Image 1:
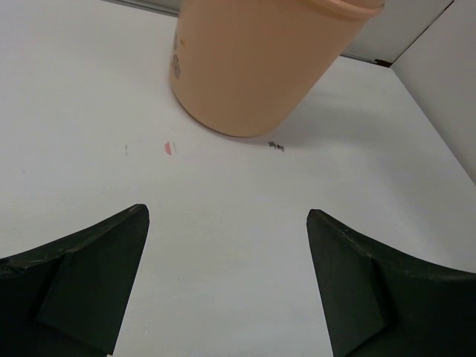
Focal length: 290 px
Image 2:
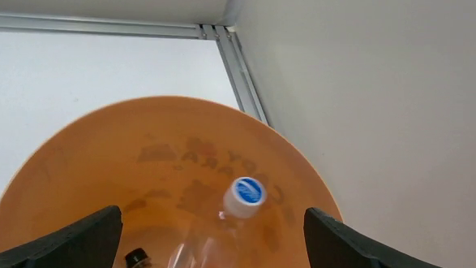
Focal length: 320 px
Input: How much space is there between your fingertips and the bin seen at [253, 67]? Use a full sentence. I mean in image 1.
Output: The Euclidean distance from the gripper fingertips to the bin seen at [253, 67] is 237 mm.
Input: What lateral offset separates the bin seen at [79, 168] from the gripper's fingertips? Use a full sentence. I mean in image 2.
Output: In the left-right direction, the bin seen at [79, 168] is displaced from the claw by 108 mm to the left.
